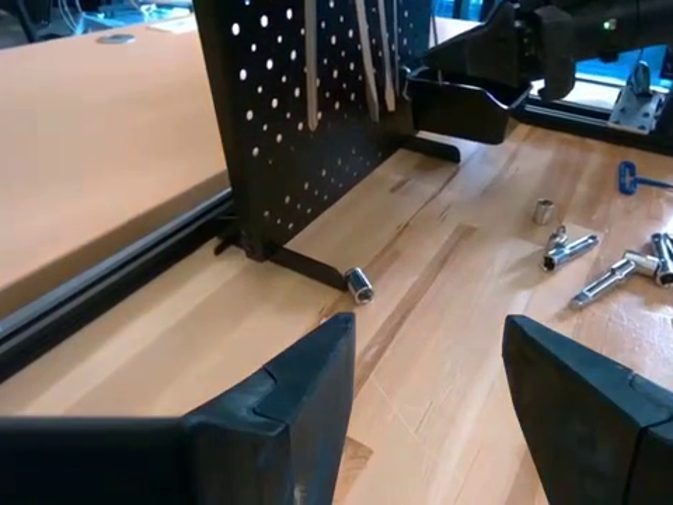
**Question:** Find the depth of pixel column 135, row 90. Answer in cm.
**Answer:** ~74.7 cm.

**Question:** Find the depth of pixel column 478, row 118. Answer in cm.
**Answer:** ~42.6 cm.

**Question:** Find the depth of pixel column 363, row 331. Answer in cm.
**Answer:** ~32.9 cm.

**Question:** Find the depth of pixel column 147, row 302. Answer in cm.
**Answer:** ~36.3 cm.

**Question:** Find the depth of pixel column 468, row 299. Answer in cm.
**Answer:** ~34.9 cm.

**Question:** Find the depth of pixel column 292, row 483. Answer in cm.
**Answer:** ~6.3 cm.

